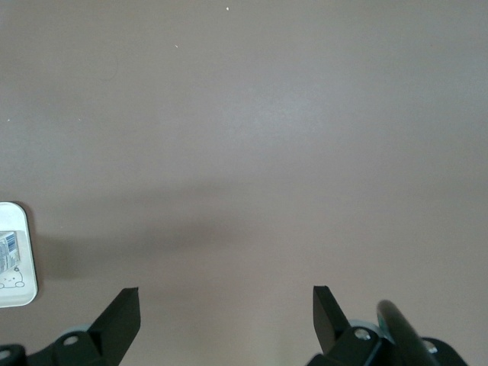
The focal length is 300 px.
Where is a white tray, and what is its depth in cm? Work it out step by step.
Location: (17, 293)
Endpoints: (18, 206), (18, 305)
Span in the image = 305 - 206 = 99 px
Actual span ≈ 21.3 cm
Depth = focal length * actual span / span in the image = 300 * 21.3 / 99 = 64.5 cm
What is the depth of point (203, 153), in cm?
60.3
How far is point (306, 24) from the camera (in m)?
0.58
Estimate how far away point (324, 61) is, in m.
0.59
